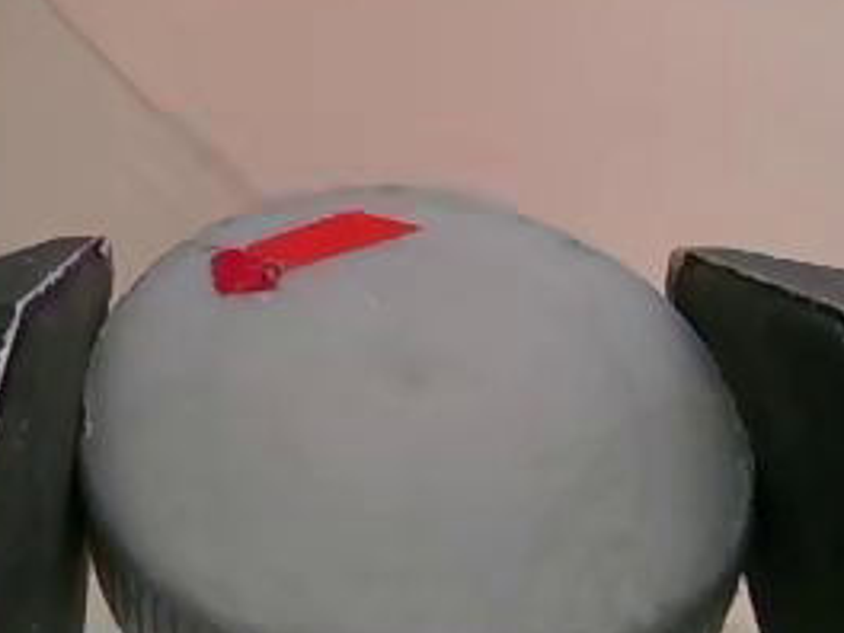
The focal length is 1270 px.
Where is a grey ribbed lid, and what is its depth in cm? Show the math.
Location: (423, 490)
Edges: (87, 487), (749, 487)
Size in pixels = 749 - 87 = 662 px
Physical size: about 4.3 cm
Depth = focal length * physical size / size in pixels = 1270 * 4.3 / 662 = 8.2 cm
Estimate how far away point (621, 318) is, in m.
0.093
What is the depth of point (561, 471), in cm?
8.1
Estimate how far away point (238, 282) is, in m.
0.097
